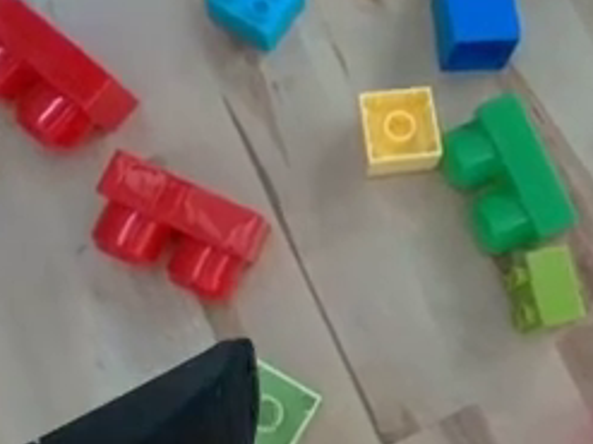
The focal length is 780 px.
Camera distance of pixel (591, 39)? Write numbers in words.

thirty-seven centimetres

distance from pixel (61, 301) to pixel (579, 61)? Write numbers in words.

twenty-six centimetres

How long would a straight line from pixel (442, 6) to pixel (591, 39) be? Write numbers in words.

eight centimetres

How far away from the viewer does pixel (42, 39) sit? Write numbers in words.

thirty-four centimetres

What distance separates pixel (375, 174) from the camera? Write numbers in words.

thirty-five centimetres

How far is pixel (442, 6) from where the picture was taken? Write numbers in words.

thirty-five centimetres

